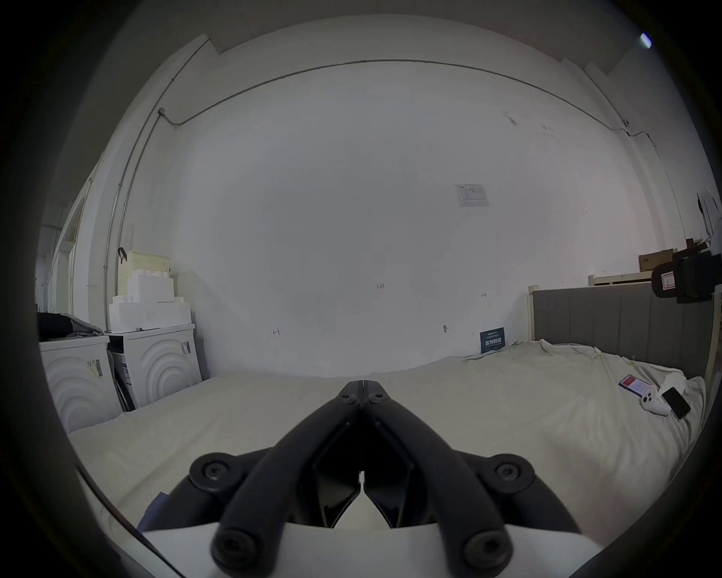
Input: From this vantage point, how far off is the point at column 414, row 308? Roughly is fine. Tell me briefly.
Output: Maybe 1.2 meters.
Input: Along the viewing direction, how far away is the point at column 259, row 262? Roughly is fine. Tell me briefly.
Output: Roughly 1.2 meters from the viewpoint.
Input: Not the pixel distance, the real one: how far is the point at column 414, row 308 from the point at column 197, row 298? Roughly is fine. Answer in a sentence.
Output: I'd say 1.5 meters.
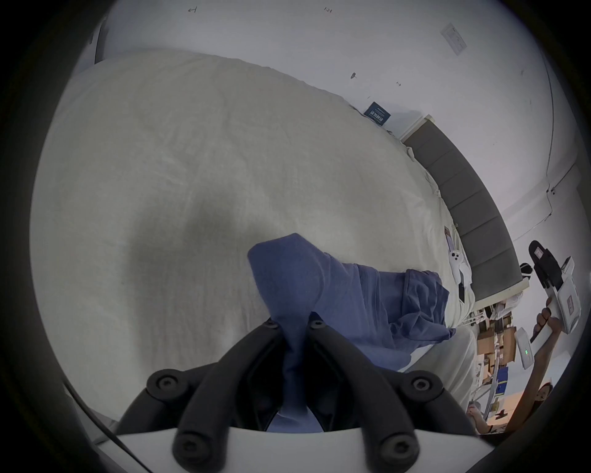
Input: From this vantage point, how far off is the point at column 147, row 283? Roughly is fine. Tell me briefly.
Output: Maybe 0.1 meters.
Input: Along the viewing direction, how far away is the point at column 368, row 248? Roughly is fine. Tell me briefly.
Output: Roughly 0.3 meters from the viewpoint.
Input: Not the pixel distance, the real one: how far is the point at column 368, row 248 from the point at column 390, row 304? Roughly is fine. Answer in a sentence.
Output: I'd say 0.1 meters.
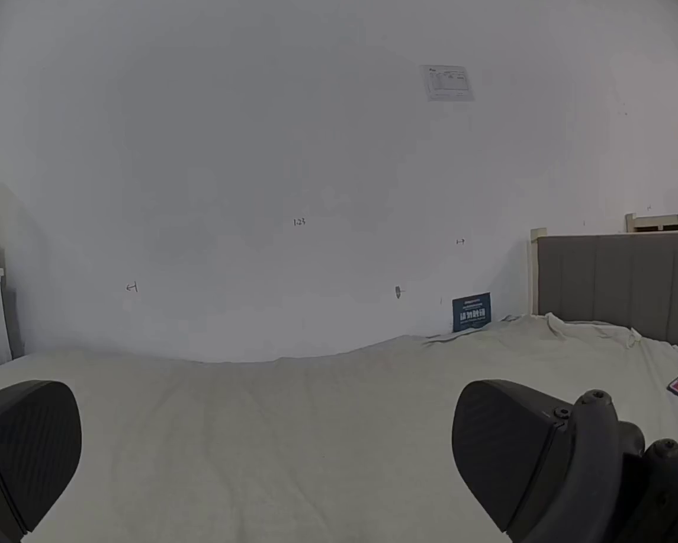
Input: From this vantage point, how far off is the point at column 548, row 162? Roughly is fine. Tell me briefly.
Output: Maybe 1.3 meters.
Input: Along the viewing direction, how far away is the point at column 439, row 42? Roughly is fine. Tell me briefly.
Output: Roughly 1.2 meters from the viewpoint.
Input: Not the pixel distance, the real one: how far is the point at column 346, row 456 from the point at column 548, row 162? Roughly is fine. Answer in a sentence.
Output: I'd say 1.4 meters.
